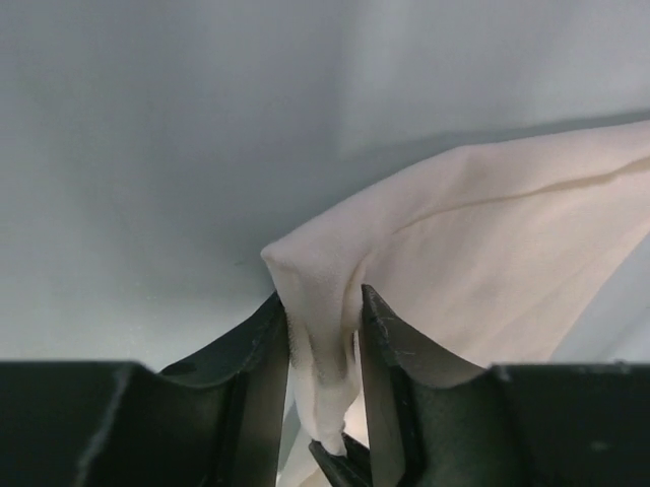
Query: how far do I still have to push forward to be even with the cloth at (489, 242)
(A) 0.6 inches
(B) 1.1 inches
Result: B
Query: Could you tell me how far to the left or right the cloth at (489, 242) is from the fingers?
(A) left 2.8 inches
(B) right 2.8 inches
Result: B
